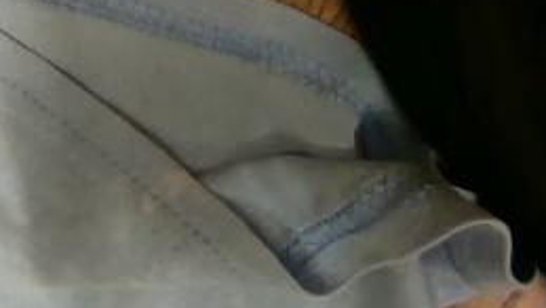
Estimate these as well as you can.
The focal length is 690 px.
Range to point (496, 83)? 5.7 inches.
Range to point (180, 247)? 6.1 inches.
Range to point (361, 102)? 5.9 inches.
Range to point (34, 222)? 6.2 inches.
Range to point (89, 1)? 5.6 inches.
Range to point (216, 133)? 6.0 inches.
